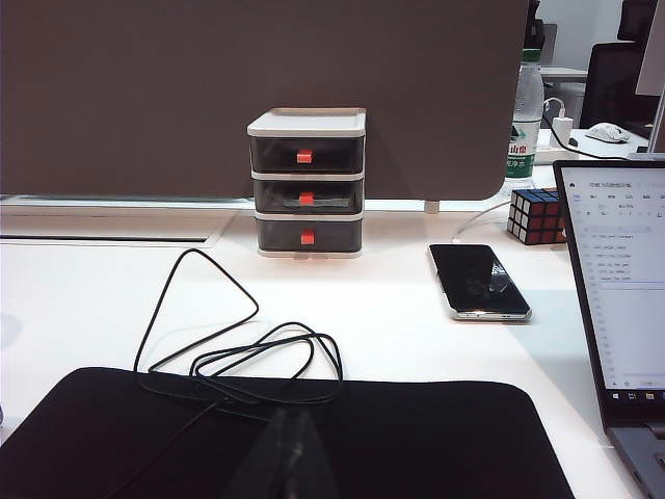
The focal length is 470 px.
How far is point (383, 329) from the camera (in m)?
0.438
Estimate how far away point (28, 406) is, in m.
0.350
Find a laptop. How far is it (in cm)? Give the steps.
Position in the image: (613, 200)
Endpoints: (609, 161), (609, 439)
Size in the image = 439 - 161 = 278 px
Real size: about 21.6 cm
Depth = focal length * real size / size in the image = 470 * 21.6 / 278 = 36.5 cm
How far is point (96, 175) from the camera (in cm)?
73.6
